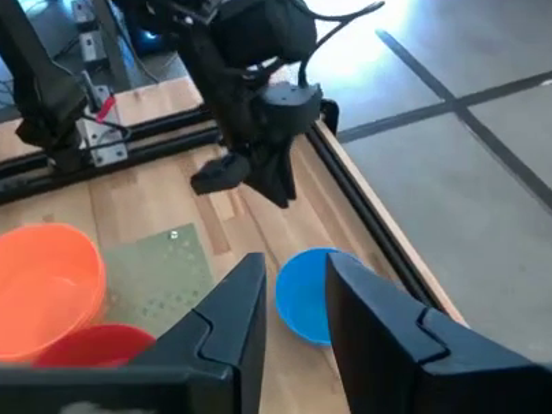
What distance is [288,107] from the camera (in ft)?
1.394

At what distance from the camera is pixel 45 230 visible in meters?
0.388

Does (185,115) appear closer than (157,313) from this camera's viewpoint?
No

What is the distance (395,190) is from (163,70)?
133.3 centimetres

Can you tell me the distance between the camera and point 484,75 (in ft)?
7.460

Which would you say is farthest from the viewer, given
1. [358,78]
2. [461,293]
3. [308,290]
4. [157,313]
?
[358,78]

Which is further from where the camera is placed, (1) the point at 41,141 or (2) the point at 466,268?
(2) the point at 466,268

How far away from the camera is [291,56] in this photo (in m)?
0.394

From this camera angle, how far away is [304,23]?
39.7 cm

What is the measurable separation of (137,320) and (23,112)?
1.087 feet

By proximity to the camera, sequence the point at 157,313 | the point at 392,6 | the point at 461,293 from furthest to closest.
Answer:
the point at 392,6
the point at 461,293
the point at 157,313

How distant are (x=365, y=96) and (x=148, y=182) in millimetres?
1690

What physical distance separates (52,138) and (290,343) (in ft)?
1.332

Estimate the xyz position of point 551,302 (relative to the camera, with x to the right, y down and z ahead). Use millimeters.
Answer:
(910, 316, 1497)

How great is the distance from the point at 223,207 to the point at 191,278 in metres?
0.232

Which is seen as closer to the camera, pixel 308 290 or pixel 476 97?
pixel 308 290

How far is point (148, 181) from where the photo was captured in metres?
0.676

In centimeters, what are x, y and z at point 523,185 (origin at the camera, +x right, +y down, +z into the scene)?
(99.7, -8.9, 181.6)

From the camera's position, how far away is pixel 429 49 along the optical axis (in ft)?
7.929

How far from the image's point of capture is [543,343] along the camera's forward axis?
4.623ft

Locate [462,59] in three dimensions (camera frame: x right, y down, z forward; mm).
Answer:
(980, -779, 2360)

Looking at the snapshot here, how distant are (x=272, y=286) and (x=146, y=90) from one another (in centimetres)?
45.1

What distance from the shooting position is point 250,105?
43.8 centimetres
